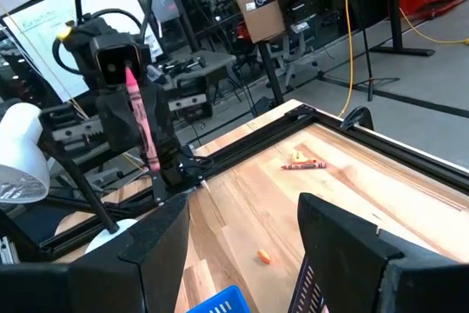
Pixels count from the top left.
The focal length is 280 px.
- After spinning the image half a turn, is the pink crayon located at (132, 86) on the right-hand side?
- yes
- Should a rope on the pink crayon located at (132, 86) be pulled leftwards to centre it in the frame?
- no
